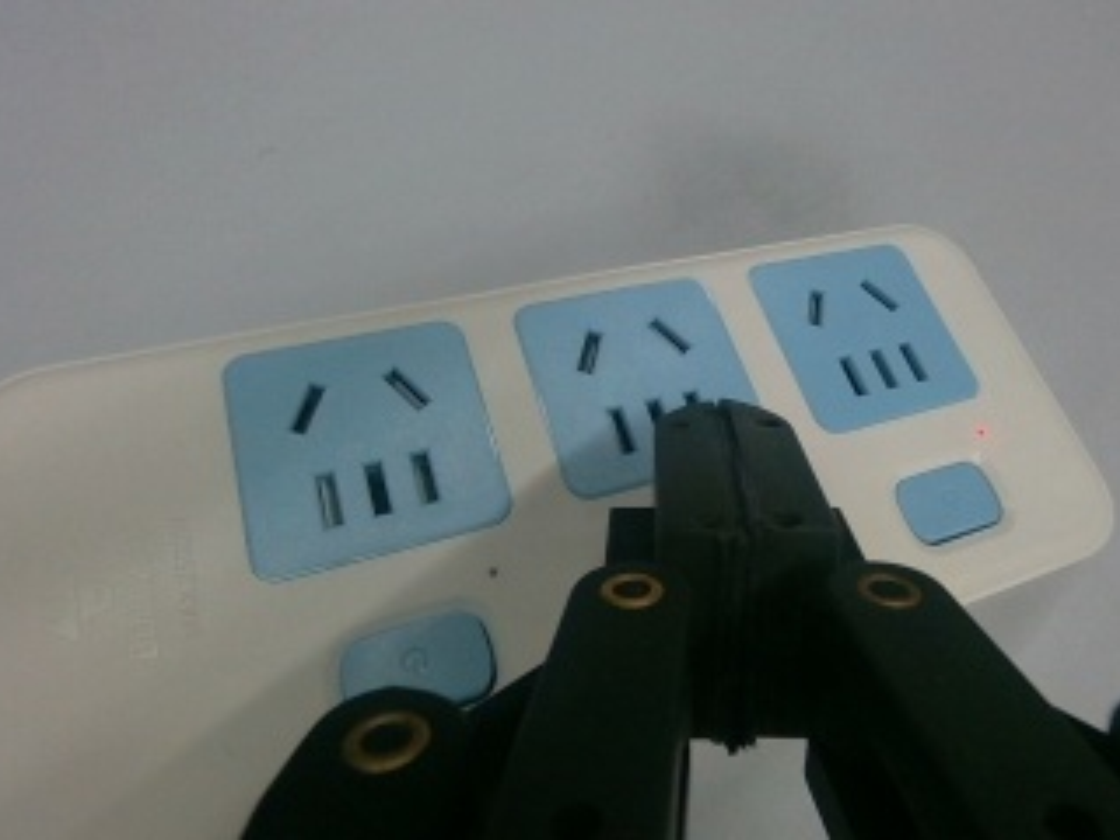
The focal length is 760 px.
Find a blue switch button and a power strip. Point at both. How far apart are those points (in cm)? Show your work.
Blue switch button: pixel (950, 498), depth ≈ 12.3 cm
Power strip: pixel (278, 516), depth ≈ 10.0 cm
Difference in the image plane ≈ 9.8 cm
Depth difference = 12.3 - 10.0 = 2.3 cm
Total distance = sqrt(difference in the image plane^2 + depth difference^2) = sqrt(9.8^2 + 2.3^2) = 10.1 cm
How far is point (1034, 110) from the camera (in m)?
0.23
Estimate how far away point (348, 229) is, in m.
0.16
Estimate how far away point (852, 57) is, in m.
0.22
